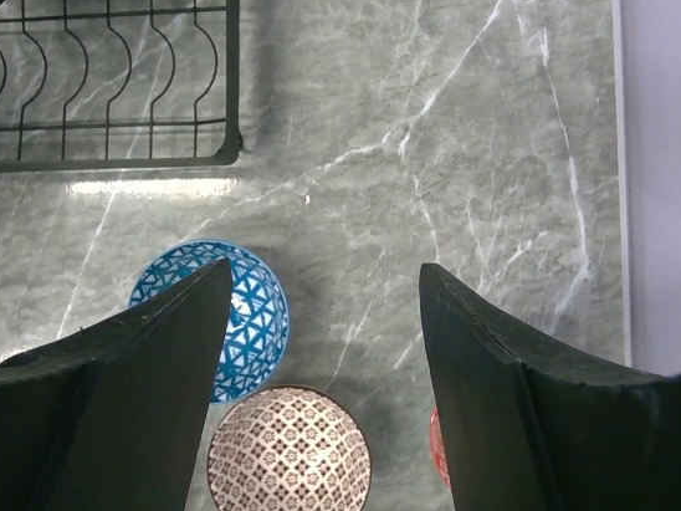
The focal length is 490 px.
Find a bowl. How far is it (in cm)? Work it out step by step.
Location: (287, 450)
Edge pixels: (209, 449), (368, 449)
Apparent size = 368 - 209 = 159 px
Physical size ~ 11.2 cm
Depth = focal length * physical size / apparent size = 490 * 11.2 / 159 = 34.5 cm
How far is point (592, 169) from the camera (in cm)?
40.6
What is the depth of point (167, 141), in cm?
41.1
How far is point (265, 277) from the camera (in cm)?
37.0
